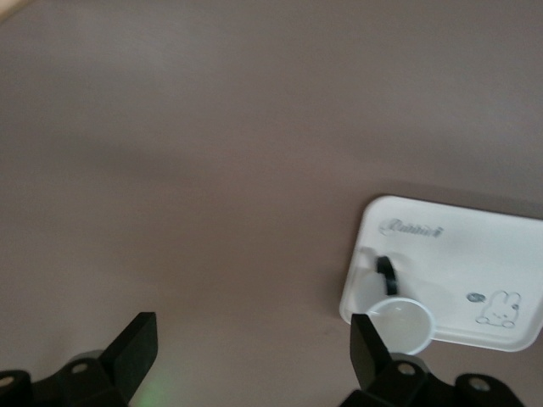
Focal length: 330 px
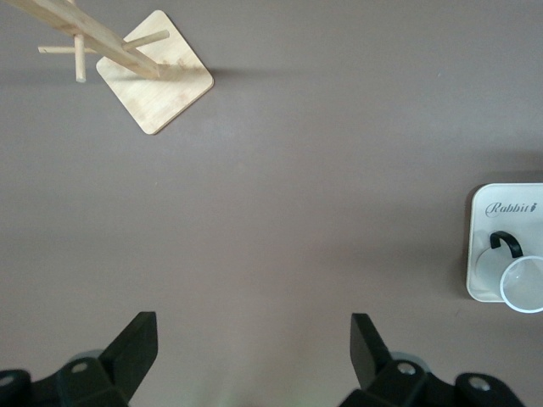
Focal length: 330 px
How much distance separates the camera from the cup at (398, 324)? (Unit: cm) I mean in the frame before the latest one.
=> 47.0
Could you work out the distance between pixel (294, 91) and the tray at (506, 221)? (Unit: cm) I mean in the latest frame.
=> 45.1
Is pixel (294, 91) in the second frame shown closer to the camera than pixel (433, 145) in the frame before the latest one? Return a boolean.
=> False
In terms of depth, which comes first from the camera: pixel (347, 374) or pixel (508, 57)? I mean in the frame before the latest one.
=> pixel (508, 57)
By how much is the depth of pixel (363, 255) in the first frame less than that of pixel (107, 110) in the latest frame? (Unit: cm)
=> 12.3
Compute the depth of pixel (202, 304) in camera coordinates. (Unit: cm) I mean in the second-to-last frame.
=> 54.1
